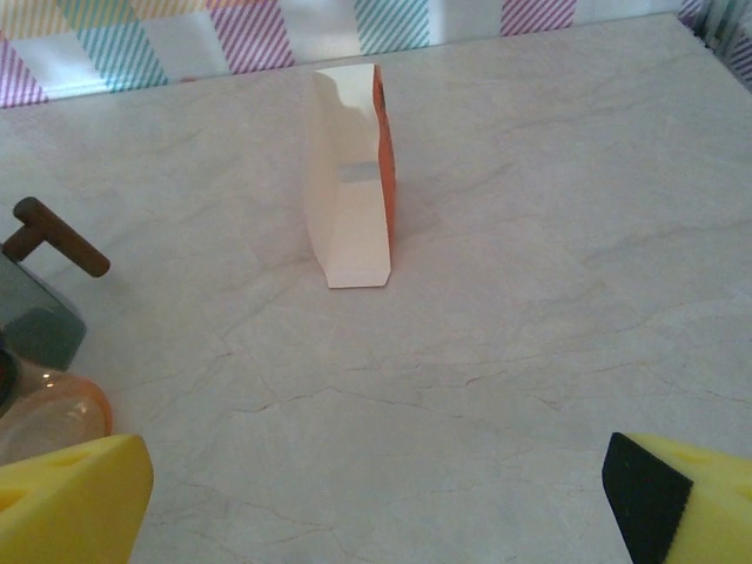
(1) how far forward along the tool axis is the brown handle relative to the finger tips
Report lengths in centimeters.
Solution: 24.8
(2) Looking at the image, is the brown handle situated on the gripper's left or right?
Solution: left
